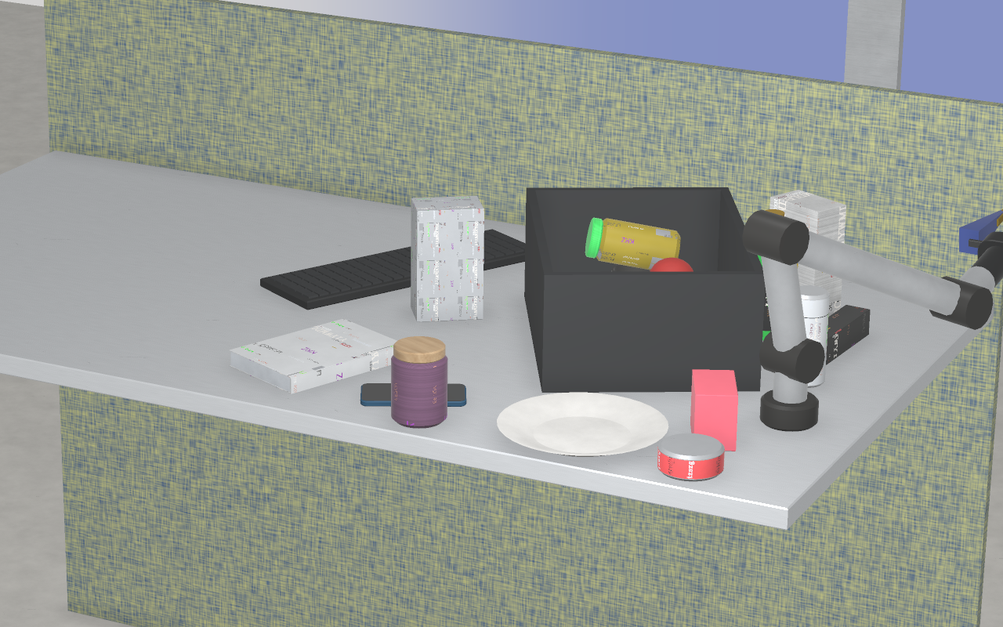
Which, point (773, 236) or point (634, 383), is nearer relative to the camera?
point (773, 236)

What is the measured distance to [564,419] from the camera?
12.667 ft

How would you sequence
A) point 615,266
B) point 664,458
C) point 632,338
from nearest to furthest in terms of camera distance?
point 664,458 < point 632,338 < point 615,266

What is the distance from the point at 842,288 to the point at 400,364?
2.899ft

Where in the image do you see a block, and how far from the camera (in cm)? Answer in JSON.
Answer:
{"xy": [715, 405], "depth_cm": 375.3}

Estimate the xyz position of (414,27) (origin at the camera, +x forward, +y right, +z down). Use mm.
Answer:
(4663, -139, -460)

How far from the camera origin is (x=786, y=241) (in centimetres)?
372.3

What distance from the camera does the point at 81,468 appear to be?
17.122ft

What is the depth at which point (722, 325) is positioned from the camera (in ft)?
12.95

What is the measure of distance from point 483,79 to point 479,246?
501mm

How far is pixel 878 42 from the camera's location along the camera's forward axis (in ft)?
23.64

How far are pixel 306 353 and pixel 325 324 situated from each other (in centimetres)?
12.5

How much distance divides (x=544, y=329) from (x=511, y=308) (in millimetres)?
359

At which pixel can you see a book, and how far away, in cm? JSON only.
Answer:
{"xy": [314, 356], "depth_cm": 401.8}

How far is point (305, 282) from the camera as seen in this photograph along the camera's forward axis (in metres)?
4.33

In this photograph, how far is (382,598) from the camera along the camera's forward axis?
16.444 ft

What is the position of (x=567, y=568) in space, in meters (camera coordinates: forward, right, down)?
(4.827, 0.110, 0.424)

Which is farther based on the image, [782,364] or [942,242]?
[942,242]

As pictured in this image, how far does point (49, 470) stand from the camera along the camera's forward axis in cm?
595.7
